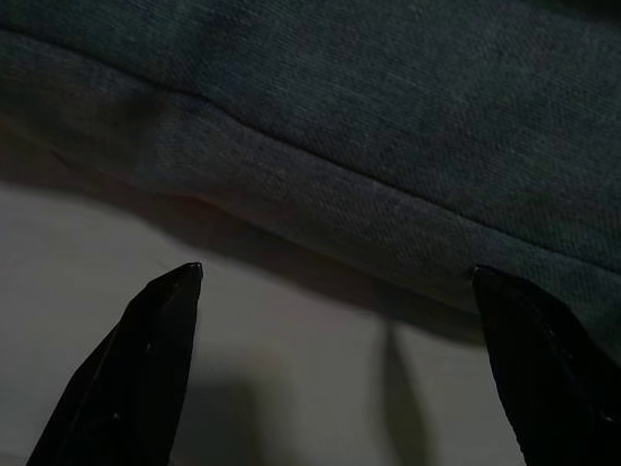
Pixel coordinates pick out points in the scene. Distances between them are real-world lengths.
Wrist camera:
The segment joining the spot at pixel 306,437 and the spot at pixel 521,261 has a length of 87 mm.
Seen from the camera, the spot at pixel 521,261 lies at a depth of 105 mm.
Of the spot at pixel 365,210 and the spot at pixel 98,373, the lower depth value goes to the spot at pixel 98,373.
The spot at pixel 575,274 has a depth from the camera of 105 mm.
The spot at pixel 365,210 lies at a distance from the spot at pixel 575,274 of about 50 mm.
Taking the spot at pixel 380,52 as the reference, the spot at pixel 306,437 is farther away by 56 mm.
